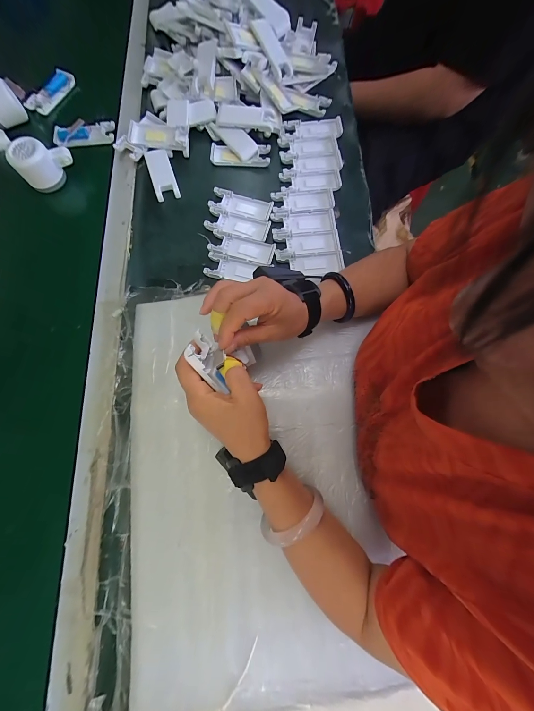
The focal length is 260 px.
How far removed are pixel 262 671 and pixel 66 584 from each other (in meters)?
0.245

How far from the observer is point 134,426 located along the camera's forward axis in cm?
34.6

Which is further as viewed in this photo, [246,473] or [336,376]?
[336,376]

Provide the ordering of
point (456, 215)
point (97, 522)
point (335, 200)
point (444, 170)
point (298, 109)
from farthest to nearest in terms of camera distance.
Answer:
1. point (444, 170)
2. point (298, 109)
3. point (335, 200)
4. point (97, 522)
5. point (456, 215)

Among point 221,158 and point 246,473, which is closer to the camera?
point 246,473

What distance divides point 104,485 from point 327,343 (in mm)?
349

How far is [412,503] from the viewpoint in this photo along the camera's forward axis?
0.746 ft

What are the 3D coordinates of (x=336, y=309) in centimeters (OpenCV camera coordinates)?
(9.0, -5.9, 34.1)

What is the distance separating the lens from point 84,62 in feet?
2.909

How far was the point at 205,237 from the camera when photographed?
1.431 ft

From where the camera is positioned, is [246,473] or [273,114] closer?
[246,473]

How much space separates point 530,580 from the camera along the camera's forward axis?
146 mm

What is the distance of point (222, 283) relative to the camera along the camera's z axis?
283 millimetres

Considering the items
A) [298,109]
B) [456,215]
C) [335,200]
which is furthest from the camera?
[298,109]

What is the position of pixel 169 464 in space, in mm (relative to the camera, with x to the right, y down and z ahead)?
(-123, 138, 332)

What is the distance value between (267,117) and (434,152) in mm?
538

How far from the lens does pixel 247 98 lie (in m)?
0.488

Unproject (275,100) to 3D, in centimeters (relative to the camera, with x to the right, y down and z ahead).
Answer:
(1.6, -46.7, 48.0)

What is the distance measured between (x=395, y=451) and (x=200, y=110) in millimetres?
633

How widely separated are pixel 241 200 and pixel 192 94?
226mm

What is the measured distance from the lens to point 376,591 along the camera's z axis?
236 mm

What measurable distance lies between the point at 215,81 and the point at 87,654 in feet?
2.792

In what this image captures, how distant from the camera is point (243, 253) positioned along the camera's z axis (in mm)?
426
